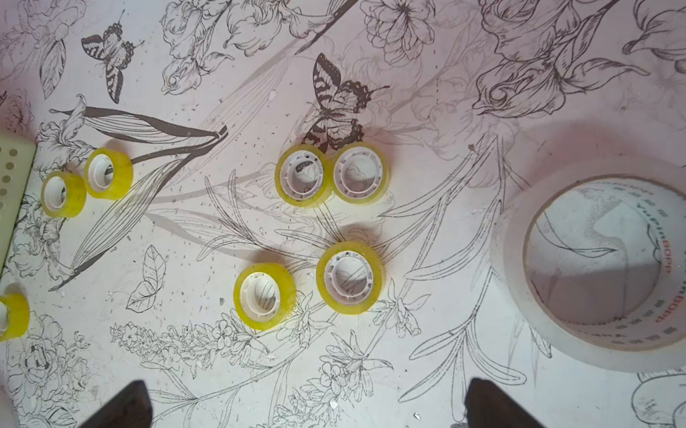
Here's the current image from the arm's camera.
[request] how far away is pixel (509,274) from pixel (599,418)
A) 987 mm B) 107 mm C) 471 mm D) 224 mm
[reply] B
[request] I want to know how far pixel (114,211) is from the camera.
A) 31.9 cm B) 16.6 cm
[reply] A
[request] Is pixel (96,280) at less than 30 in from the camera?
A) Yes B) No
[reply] A
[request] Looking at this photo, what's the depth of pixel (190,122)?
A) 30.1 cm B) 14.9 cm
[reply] A
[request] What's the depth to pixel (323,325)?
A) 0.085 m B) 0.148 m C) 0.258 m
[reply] C
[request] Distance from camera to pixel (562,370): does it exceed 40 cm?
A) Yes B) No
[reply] B
